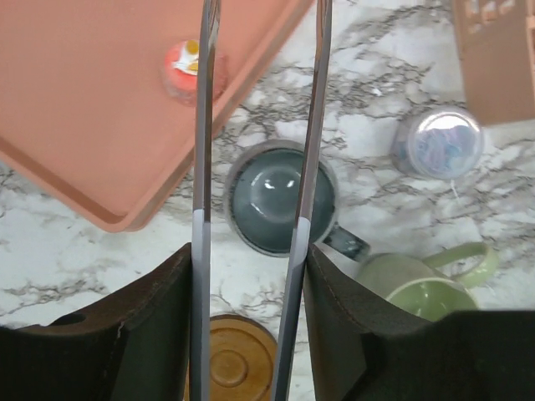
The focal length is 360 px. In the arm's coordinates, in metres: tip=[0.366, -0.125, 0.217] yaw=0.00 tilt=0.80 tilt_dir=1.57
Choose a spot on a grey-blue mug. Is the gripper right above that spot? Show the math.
Grey-blue mug: pixel (281, 200)
Going straight down, the gripper lands at: (259, 210)
Offset right in the picture ≈ 0.020 m
Offset up in the picture ≈ 0.010 m
Picture right, in the arm's axes = (cos(yaw), sin(yaw)) = (cos(0.00), sin(0.00)) = (1.000, 0.000)
Picture up, in the arm's axes = (-sin(yaw), cos(yaw)) = (0.000, 1.000)
Move = offset right × picture right + offset up × picture up = 0.020 × (1.000, 0.000) + 0.010 × (0.000, 1.000) = (0.020, 0.010) m
Target = tip + move = (0.366, -0.125) + (0.020, 0.010) = (0.386, -0.115) m
Distance to move = √(0.020² + 0.010²) = 0.022 m
Lined up (within 0.02 m)? 0.022 ≥ 0.02, so no
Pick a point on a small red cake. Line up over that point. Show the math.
Small red cake: pixel (187, 61)
Going straight down, the gripper lands at: (259, 210)
Offset right in the picture ≈ -0.056 m
Offset up in the picture ≈ 0.123 m
Picture right, in the arm's axes = (cos(yaw), sin(yaw)) = (cos(0.00), sin(0.00)) = (1.000, 0.000)
Picture up, in the arm's axes = (-sin(yaw), cos(yaw)) = (0.000, 1.000)
Move = offset right × picture right + offset up × picture up = -0.056 × (1.000, 0.000) + 0.123 × (0.000, 1.000) = (-0.056, 0.123) m
Target = tip + move = (0.366, -0.125) + (-0.056, 0.123) = (0.310, -0.002) m
Distance to move = √((-0.056)² + 0.123²) = 0.135 m
Lined up to begin with (within 0.02 m)? 0.135 ≥ 0.02, so no
